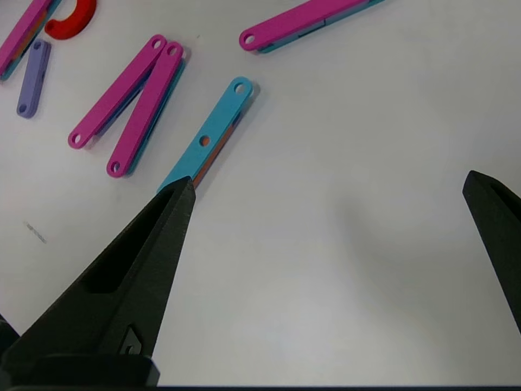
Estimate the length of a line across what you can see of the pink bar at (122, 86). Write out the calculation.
Physical span ≈ 12.8 cm
Opposite edges: (72, 147), (164, 37)
Span in the image = √((164 − 72)² + (147 − 37)²) = 143 px
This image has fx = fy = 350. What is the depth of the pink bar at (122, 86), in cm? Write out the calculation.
Distance = focal length × physical span / span in the image = 350 × 12.8 / 143 = 31.3 cm
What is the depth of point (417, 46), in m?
0.260
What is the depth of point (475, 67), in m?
0.245
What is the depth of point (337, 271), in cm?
23.6
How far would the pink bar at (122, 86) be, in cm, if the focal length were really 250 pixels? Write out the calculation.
Distance = focal length × physical span / span in the image = 250 × 12.8 / 143 = 22.4 cm
